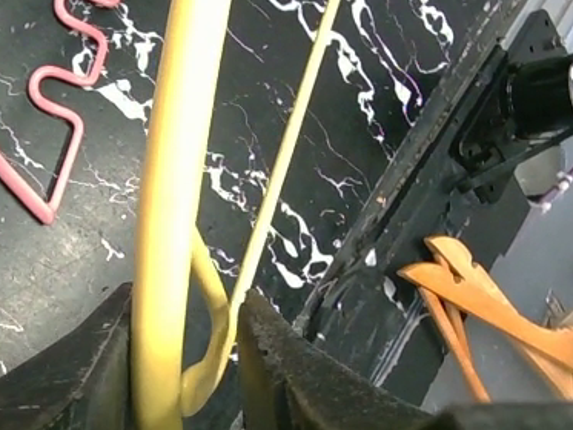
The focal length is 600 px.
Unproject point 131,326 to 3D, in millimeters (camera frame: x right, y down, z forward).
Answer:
(-29, 21, 108)

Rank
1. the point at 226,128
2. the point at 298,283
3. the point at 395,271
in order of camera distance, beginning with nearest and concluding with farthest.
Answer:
the point at 226,128 < the point at 298,283 < the point at 395,271

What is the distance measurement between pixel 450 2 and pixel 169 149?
1.583ft

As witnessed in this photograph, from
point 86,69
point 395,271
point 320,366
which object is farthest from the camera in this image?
point 395,271

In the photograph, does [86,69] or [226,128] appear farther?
[226,128]

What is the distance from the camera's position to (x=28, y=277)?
28.9cm

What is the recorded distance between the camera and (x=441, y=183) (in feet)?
1.68

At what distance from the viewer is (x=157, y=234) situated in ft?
0.34

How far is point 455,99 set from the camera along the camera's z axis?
52.5cm

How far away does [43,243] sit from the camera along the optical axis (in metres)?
0.29

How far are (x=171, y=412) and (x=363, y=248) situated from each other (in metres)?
0.35

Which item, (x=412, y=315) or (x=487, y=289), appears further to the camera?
(x=487, y=289)

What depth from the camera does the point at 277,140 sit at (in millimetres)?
398

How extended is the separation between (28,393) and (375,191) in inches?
15.58

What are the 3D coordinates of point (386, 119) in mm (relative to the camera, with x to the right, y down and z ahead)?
(73, -72, 467)

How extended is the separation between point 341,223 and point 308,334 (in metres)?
0.08

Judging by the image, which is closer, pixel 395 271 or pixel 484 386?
pixel 395 271

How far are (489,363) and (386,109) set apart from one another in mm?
236

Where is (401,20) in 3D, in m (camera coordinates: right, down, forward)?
(0.087, -0.150, 0.484)

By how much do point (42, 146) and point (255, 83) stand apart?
0.15 metres

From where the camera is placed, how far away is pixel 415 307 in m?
0.48

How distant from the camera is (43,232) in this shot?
29.5 cm

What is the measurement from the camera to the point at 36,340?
0.950 ft
